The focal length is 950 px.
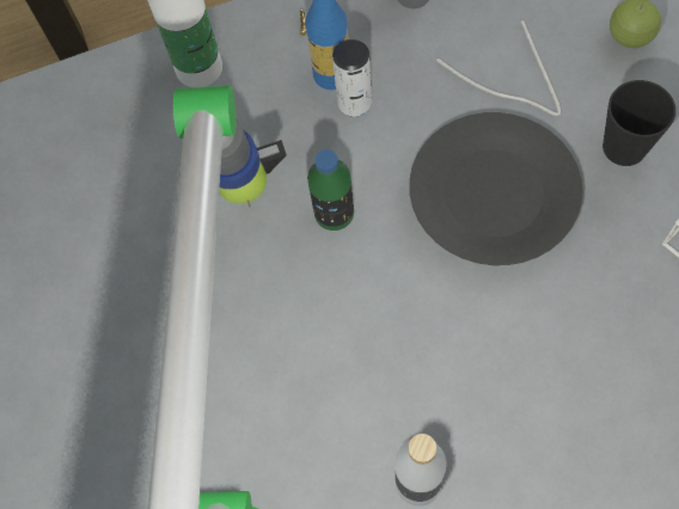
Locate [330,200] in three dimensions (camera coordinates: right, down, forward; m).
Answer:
(-0.012, -0.074, 1.291)

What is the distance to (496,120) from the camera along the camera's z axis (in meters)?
1.417

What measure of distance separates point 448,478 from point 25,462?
56.9cm

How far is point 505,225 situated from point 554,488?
37.3cm

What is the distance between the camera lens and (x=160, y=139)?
1462 millimetres

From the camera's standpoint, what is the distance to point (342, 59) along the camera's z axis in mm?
1340

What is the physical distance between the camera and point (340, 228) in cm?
138.2

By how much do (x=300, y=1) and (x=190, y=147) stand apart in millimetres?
610

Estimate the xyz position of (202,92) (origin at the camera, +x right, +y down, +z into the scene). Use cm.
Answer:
(-15.3, -18.2, 105.8)

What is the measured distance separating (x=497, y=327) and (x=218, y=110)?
1.684ft

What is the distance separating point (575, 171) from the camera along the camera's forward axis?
137.4cm

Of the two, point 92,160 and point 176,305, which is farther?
point 92,160

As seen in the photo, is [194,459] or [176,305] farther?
[176,305]

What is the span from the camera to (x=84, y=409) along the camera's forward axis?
4.276 feet

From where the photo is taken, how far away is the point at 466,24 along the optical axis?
151.1cm

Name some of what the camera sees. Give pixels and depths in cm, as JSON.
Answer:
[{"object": "can", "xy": [353, 77], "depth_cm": 135.2}, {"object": "bottle", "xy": [181, 16], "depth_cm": 132.8}, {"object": "cup", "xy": [636, 116], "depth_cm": 138.8}]

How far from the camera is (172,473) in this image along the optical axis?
0.812m

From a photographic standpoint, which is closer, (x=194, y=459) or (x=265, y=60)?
(x=194, y=459)
